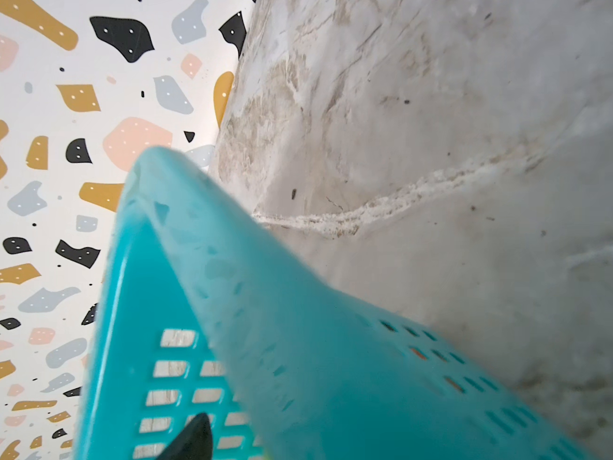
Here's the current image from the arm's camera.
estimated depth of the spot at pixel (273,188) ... 22.7cm
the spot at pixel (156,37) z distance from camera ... 29.4cm
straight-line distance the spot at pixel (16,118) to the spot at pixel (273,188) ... 23.7cm
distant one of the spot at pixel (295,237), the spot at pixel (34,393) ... The spot at pixel (34,393)
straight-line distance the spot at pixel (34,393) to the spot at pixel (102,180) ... 35.4cm
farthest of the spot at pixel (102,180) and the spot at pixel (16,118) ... The spot at pixel (102,180)
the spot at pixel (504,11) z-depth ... 10.8cm
